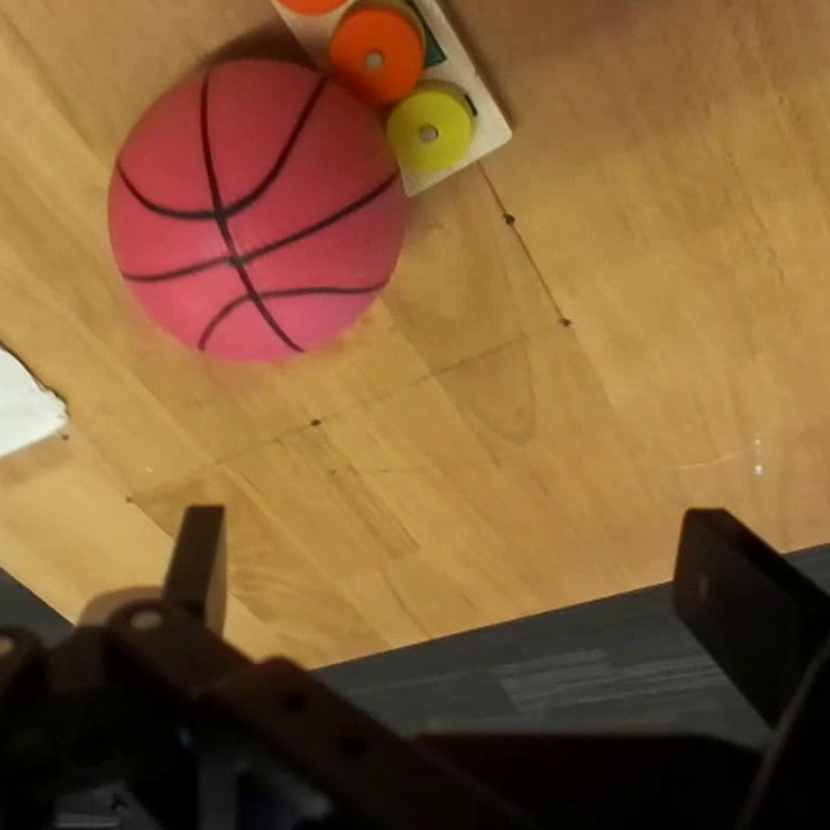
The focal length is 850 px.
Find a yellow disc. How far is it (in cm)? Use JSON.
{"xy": [431, 119], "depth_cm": 34.9}
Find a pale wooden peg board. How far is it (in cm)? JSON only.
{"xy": [308, 32], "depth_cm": 32.8}
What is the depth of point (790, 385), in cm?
44.2
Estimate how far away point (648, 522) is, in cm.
52.3
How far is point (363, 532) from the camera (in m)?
0.565
